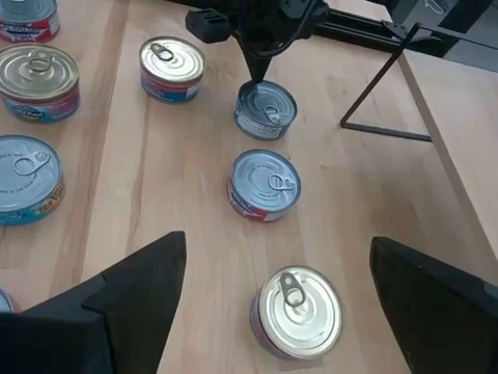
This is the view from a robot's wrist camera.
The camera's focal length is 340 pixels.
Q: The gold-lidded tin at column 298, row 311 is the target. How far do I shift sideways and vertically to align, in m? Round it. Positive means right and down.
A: +0.03, +0.16
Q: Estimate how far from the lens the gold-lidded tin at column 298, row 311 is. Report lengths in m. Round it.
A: 0.31
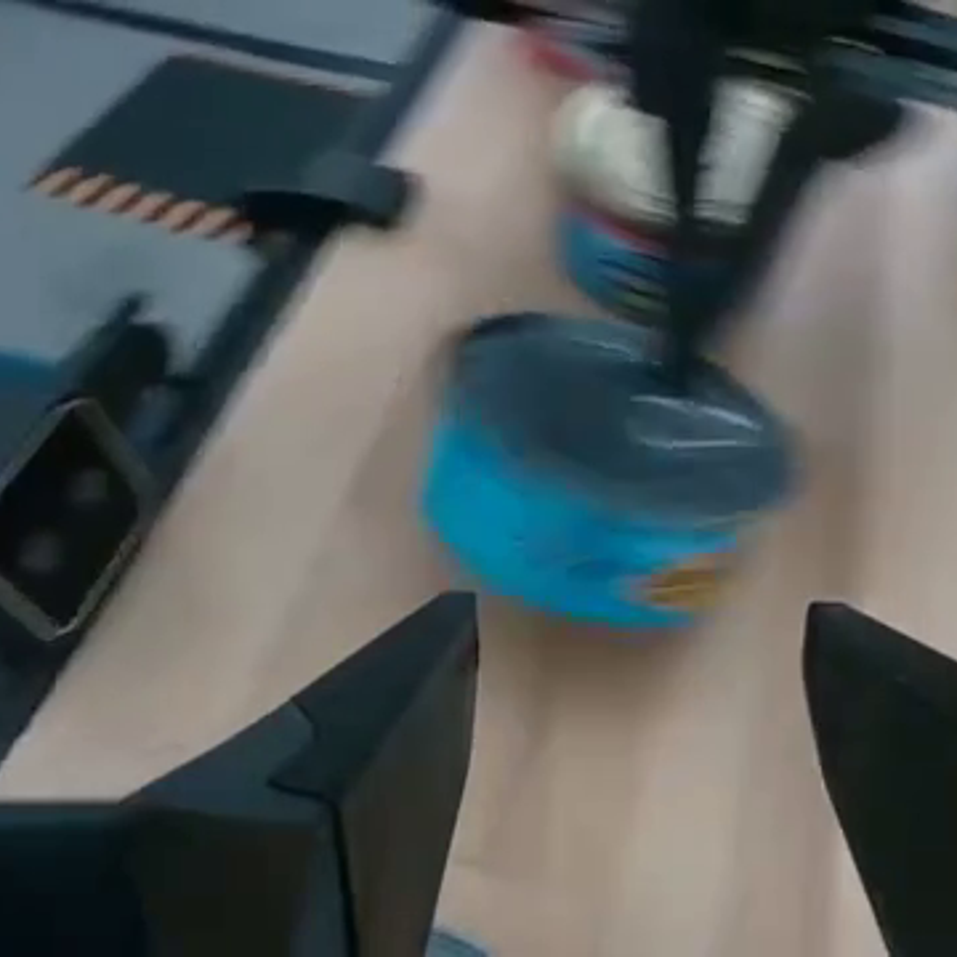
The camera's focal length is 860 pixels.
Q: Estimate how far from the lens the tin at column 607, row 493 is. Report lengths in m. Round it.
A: 0.18
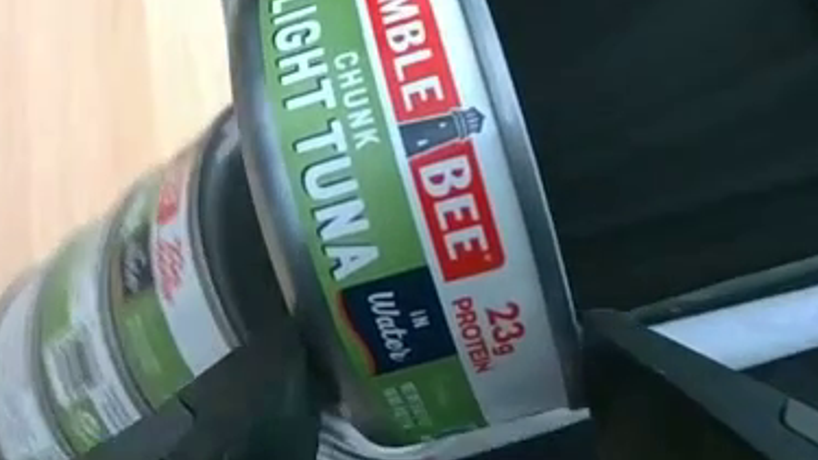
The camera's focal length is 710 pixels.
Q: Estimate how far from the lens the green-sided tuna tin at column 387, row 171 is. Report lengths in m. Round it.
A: 0.09
